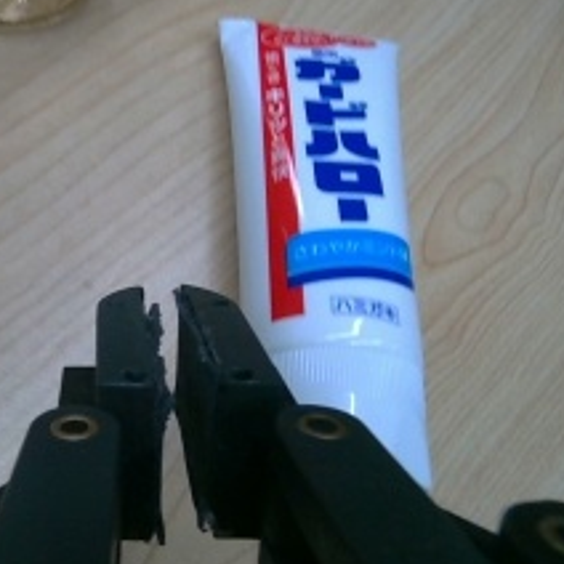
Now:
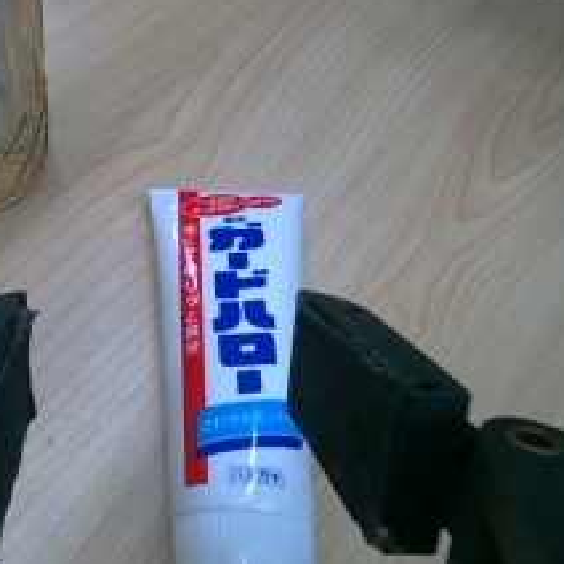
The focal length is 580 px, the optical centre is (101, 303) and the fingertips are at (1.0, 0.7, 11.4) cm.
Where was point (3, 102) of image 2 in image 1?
out of view
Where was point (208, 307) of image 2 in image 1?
[299, 131]
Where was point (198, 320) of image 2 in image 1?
[286, 144]
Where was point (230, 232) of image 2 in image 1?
[319, 65]
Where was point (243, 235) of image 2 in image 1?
[335, 69]
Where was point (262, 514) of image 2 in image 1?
[372, 351]
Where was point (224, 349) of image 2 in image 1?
[321, 175]
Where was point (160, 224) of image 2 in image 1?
[234, 55]
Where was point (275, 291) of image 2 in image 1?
[376, 125]
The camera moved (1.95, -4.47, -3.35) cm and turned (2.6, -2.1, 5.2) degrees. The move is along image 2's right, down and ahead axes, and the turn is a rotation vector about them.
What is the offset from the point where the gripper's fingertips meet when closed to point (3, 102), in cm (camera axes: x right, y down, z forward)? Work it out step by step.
Same point in image 1: out of view, so can't triangulate
Estimated depth: about 19.9 cm
Right of the camera = (x - centre x) * depth / focal length = (3 - 101) * 19.9 / 580 = -3.4 cm
Down from the camera = (y - centre y) * depth / focal length = (102 - 303) * 19.9 / 580 = -6.9 cm
Offset = (right, down, depth) - fingertips = (-3.4, -6.9, 19.9) - (1.0, 0.7, 11.4) = (-4.4, -7.6, 8.5) cm
Between the fingers? no
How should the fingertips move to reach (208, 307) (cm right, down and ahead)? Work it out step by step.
Same point in image 1: (299, 131)
Lens distortion: small
Corrected for the turn = (299, 131) rotated by (-2.6, 2.1, -5.2) degrees = (305, 139)
Disparity in y = 139 - 307 = -168 px
Pixels from centre = 139 - 303 = -164 px
Depth = (focal length * move down - pixels from centre * move ahead) / disparity = (580 * (-4.47) - (-164) * (-3.35)) / (-168) = (-2592.6 - 549.4) / (-168) = -3142 / (-168) = 18.7 cm
Right of the camera = (x - centre x) * depth / focal length = (208 - 101) * 18.7 / 580 = 3.4 cm
Down from the camera = (y - centre y) * depth / focal length = (307 - 303) * 18.7 / 580 = 0.1 cm
Offset = (right, down, depth) - fingertips = (3.4, 0.1, 18.7) - (1.0, 0.7, 11.4) = (2.4, -0.6, 7.3) cm
Between the fingers? no
